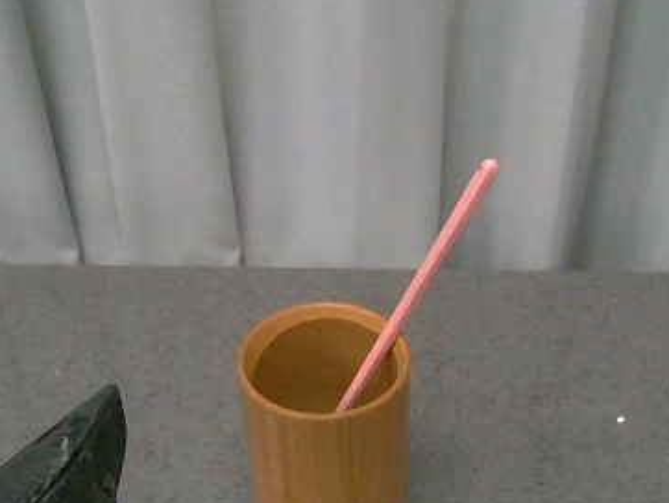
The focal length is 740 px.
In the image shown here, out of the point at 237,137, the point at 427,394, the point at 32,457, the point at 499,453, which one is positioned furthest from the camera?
the point at 237,137

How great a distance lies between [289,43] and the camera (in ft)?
1.822

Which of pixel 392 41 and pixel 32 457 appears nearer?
pixel 32 457

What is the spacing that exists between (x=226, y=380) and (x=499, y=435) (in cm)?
19.1

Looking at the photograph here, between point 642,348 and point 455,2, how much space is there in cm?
29.8

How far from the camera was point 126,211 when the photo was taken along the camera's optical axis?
61.6 centimetres

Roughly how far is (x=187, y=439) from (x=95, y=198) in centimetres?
25.3

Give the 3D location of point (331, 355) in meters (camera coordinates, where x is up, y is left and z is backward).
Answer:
(-0.054, 0.001, -0.382)

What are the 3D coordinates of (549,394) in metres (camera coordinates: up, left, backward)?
(-0.099, -0.148, -0.504)

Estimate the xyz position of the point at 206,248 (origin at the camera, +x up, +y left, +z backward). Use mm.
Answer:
(3, 111, -641)

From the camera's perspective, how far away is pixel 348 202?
608 millimetres

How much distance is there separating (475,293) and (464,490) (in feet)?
0.676

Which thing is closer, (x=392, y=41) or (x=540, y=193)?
(x=392, y=41)

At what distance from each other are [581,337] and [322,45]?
29.4cm

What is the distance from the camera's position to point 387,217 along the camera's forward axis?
614 millimetres

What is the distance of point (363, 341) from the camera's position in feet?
1.221

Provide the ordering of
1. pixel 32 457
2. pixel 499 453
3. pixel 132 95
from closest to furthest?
pixel 32 457 → pixel 499 453 → pixel 132 95

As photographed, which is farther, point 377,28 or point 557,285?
point 557,285

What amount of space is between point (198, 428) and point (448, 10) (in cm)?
35.2

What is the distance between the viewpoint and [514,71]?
57.1 centimetres

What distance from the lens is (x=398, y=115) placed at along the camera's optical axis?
56.4cm

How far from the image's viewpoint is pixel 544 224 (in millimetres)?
622

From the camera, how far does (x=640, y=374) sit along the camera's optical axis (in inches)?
20.44
